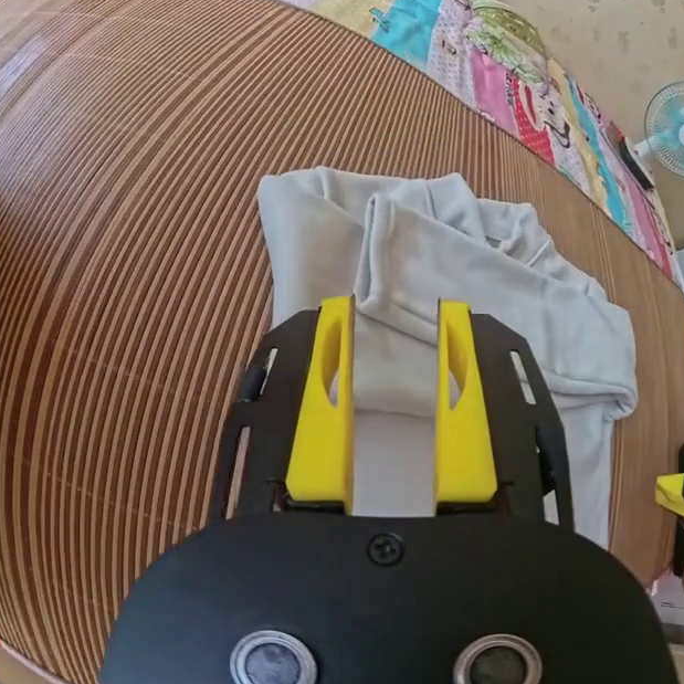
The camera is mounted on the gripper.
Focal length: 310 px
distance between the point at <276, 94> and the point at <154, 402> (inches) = 13
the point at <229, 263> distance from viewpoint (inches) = 9
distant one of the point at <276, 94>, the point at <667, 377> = point at <667, 377>
